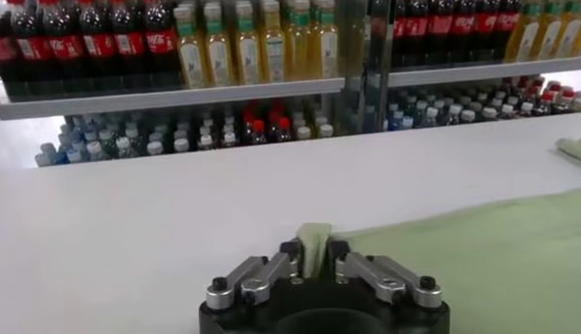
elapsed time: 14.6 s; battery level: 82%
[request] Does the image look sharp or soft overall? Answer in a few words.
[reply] Somewhat soft and blurry
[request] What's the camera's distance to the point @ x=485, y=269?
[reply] 23.5 centimetres
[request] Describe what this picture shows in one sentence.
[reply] A black and silver gripper pinches a piece of light green cloth over a white surface, with shelves of bottled drinks in the background.
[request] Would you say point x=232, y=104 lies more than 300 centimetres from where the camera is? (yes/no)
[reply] no
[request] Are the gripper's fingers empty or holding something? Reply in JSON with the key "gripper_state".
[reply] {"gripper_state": "holding something"}
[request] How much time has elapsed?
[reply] The elapsed time is 14.6 s.
